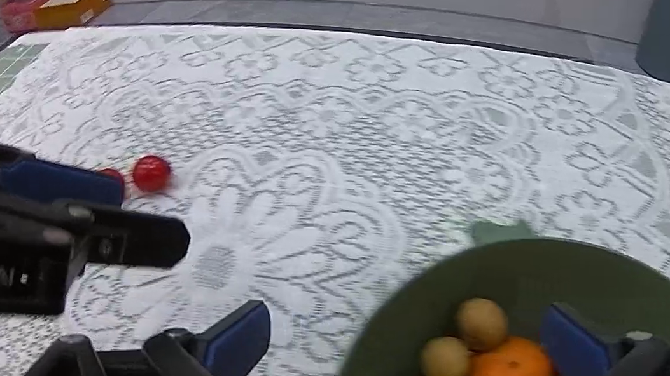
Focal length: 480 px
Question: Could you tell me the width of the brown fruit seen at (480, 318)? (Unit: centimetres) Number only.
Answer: 2.5

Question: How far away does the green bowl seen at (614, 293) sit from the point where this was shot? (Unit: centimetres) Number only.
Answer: 23.2

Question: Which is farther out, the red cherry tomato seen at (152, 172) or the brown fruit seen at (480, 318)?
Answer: red cherry tomato

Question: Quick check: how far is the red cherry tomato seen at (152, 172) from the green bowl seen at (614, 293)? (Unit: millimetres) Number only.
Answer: 337

